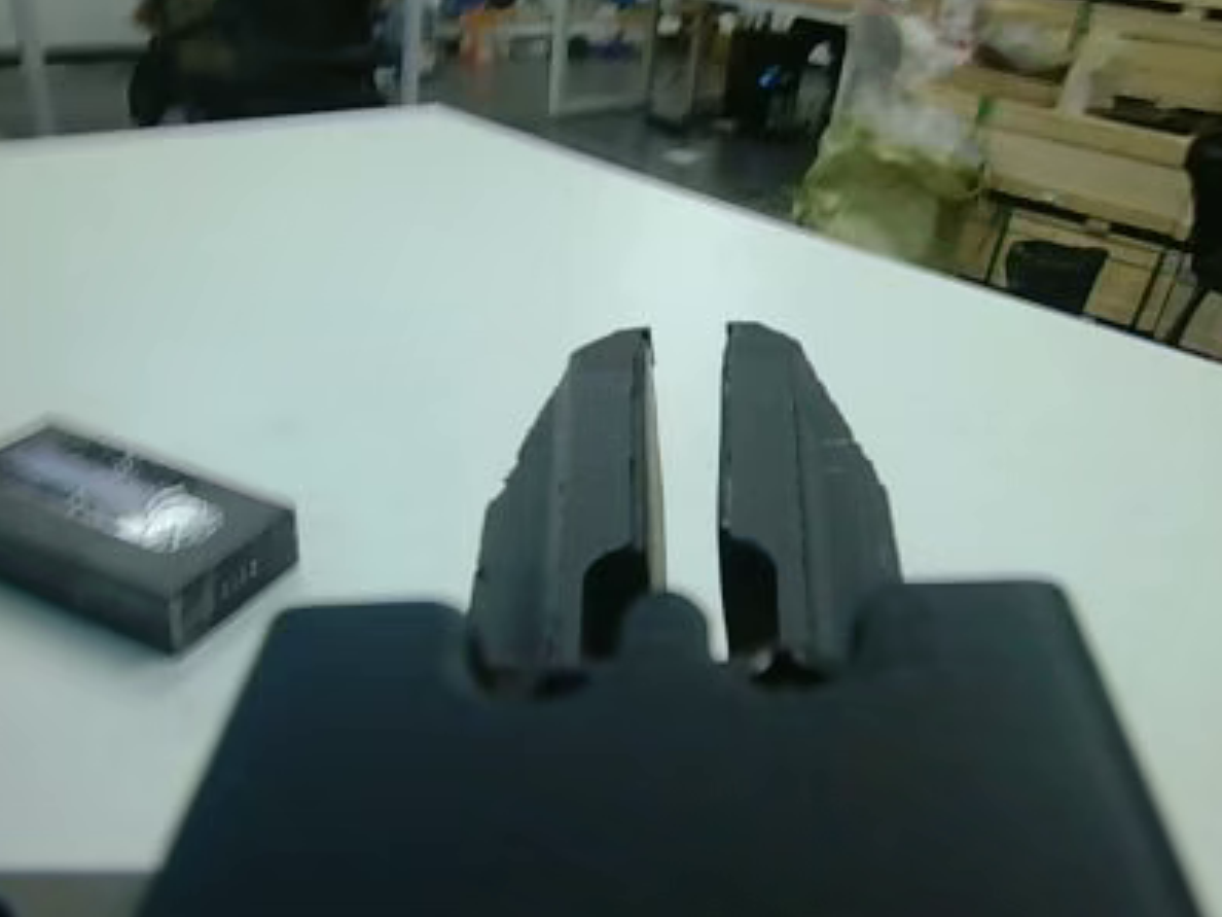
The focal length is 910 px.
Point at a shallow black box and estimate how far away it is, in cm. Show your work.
Pixel: (124, 538)
Edges: (71, 609), (129, 452)
Apparent size = sqrt((129 - 71)^2 + (609 - 452)^2) = 167 px
True size ≈ 5.8 cm
Depth = focal length * true size / apparent size = 910 * 5.8 / 167 = 31.6 cm
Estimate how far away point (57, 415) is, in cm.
39.1
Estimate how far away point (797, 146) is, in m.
4.131
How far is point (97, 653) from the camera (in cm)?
28.2
